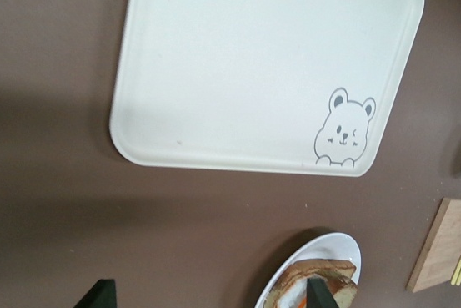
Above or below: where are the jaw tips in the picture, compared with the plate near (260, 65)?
below
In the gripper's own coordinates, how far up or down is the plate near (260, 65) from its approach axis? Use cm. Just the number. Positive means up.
14.4
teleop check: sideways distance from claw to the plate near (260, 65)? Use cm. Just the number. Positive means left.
-3.7
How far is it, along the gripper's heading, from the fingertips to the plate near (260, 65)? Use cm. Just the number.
16.7
